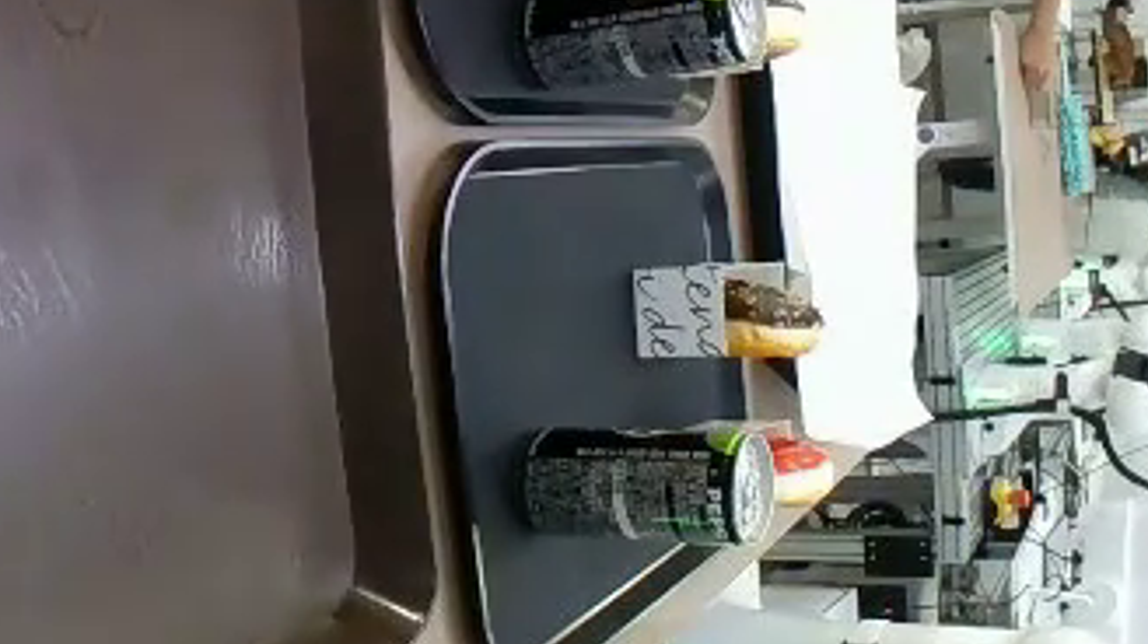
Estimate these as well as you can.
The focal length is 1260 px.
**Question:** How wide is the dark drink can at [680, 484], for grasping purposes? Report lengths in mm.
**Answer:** I'd say 51 mm.

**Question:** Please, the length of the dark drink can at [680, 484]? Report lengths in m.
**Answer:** 0.121 m end to end.

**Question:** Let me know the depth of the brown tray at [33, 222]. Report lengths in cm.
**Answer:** It's 33.0 cm away.

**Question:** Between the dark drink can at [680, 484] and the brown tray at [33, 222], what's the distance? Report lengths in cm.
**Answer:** Around 33.5 cm, point to point.

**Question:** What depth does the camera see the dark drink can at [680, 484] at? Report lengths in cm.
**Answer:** The dark drink can at [680, 484] sits about 59.7 cm away.

